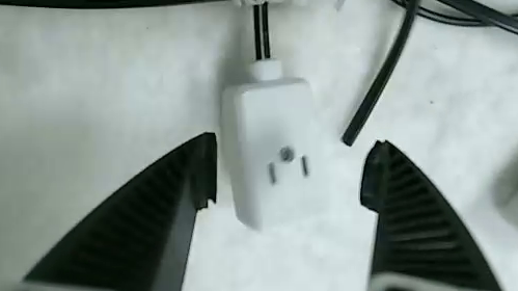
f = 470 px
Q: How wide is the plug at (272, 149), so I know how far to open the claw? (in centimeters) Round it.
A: 3 cm.
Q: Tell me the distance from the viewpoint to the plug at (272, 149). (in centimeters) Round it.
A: 16 cm.
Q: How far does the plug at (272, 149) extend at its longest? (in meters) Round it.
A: 0.06 m.
